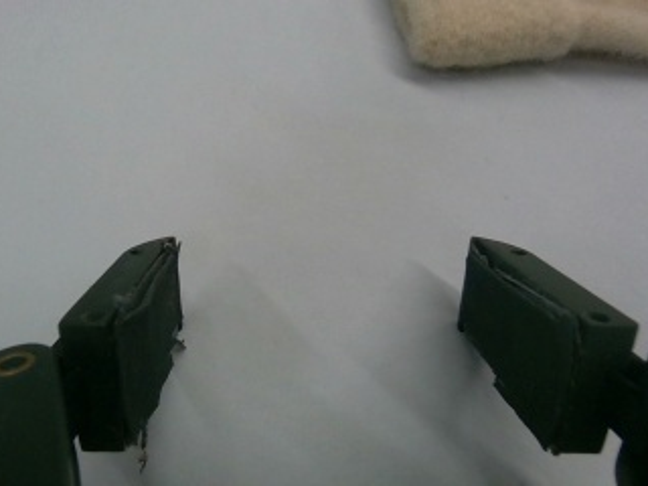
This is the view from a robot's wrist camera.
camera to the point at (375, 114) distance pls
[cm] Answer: 14.2 cm.
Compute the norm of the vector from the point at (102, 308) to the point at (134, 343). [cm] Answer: 0.7 cm.
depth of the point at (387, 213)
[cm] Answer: 12.3 cm.
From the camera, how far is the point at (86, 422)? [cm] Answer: 6.0 cm.
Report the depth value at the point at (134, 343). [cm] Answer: 6.2 cm.
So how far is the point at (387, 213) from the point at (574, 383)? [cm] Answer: 6.7 cm.
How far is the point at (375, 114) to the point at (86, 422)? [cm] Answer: 11.7 cm.
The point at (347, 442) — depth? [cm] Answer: 9.4 cm.
